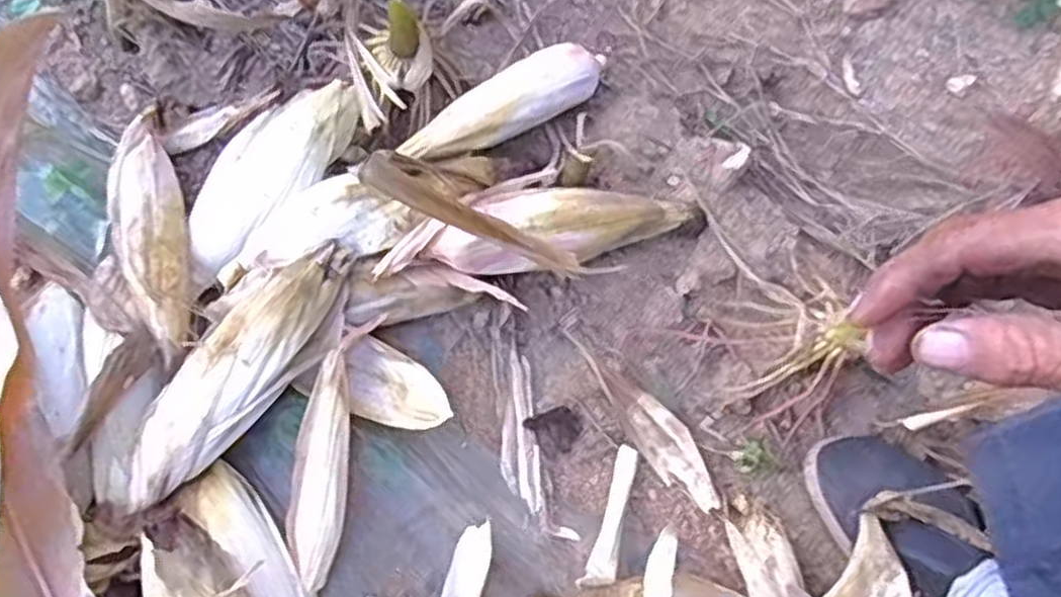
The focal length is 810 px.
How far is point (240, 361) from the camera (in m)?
0.628
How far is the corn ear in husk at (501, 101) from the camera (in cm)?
73.8
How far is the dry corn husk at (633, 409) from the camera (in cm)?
69.8
